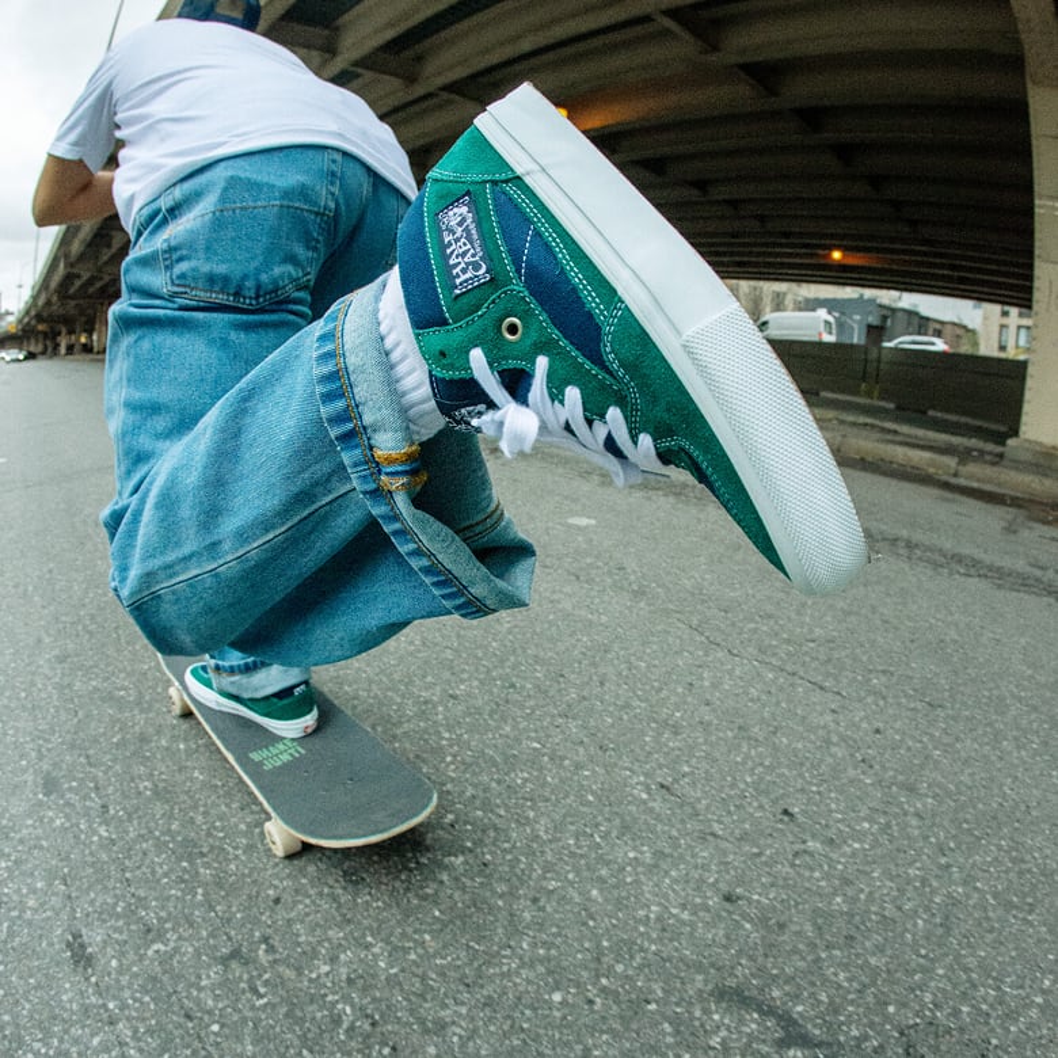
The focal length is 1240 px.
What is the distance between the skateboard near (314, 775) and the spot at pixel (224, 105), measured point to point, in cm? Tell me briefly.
Just about 94 centimeters.

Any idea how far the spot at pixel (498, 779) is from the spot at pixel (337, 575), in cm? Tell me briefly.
Best guess: 53 centimeters.

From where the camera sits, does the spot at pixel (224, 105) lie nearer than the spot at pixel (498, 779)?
Yes.

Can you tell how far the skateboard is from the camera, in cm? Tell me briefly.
Maybe 181 centimeters.

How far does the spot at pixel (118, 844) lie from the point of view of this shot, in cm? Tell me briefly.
170 centimeters.

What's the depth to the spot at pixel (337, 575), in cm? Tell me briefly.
Estimated at 154 centimeters.

